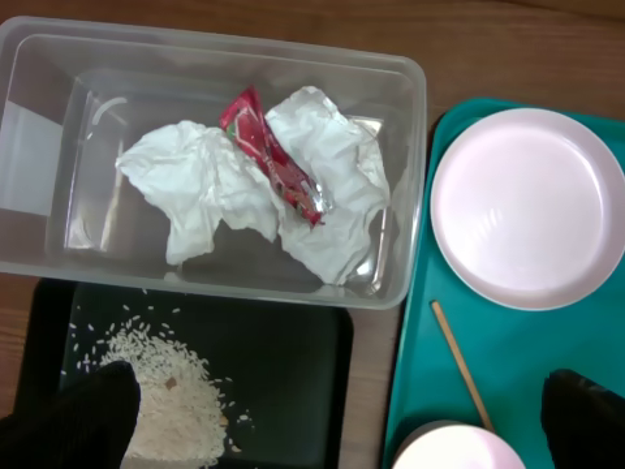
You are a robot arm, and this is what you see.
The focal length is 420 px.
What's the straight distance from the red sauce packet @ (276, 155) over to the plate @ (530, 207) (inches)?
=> 9.7 inches
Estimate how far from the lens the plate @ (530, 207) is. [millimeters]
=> 407 millimeters
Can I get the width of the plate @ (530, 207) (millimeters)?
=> 190 millimeters
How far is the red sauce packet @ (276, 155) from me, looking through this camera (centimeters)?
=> 36.7 centimeters
